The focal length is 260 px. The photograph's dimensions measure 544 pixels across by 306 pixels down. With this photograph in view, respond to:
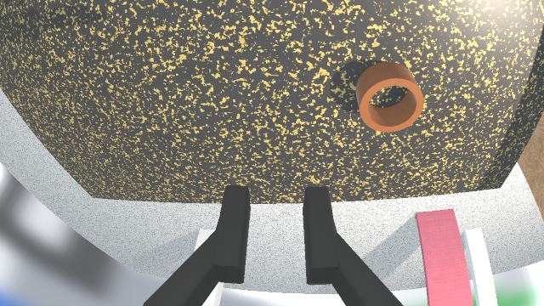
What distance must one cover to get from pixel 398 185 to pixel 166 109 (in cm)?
52.4

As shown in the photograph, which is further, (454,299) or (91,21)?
(454,299)

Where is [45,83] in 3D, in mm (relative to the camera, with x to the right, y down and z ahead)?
(-527, -163, 442)

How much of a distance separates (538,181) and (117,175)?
1.206 metres

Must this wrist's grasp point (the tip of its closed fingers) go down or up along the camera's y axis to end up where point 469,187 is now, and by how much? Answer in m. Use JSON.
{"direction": "down", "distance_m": 0.072}

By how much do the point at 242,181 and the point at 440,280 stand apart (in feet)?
5.728

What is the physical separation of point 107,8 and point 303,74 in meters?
0.338

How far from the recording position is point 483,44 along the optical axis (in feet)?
0.954

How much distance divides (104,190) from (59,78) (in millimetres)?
457

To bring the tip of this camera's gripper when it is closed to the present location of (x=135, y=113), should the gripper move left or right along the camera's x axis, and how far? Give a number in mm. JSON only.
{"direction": "left", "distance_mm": 283}

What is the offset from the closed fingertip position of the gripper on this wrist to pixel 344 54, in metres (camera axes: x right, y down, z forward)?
(0.102, -0.160, 0.251)

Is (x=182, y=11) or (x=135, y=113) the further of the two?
(x=135, y=113)

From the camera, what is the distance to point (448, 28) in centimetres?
29.0

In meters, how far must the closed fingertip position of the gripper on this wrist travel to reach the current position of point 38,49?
0.613

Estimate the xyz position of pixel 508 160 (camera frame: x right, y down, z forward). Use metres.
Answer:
(0.564, 0.019, 0.452)

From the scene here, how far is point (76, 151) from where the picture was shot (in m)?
0.621

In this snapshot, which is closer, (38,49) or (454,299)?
(38,49)

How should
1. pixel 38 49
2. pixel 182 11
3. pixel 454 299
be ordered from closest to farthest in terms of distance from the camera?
1. pixel 182 11
2. pixel 38 49
3. pixel 454 299

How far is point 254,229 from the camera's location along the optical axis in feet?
7.773

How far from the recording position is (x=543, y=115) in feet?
1.405

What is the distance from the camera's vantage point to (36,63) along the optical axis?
0.401 m

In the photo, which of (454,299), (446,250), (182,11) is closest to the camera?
(182,11)

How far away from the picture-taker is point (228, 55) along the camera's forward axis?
1.243ft

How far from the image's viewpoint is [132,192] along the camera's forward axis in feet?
2.425

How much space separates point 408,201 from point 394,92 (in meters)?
1.694

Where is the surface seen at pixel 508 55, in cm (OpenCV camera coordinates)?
(38.6, -15.9, 28.8)

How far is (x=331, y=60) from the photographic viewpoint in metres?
0.366
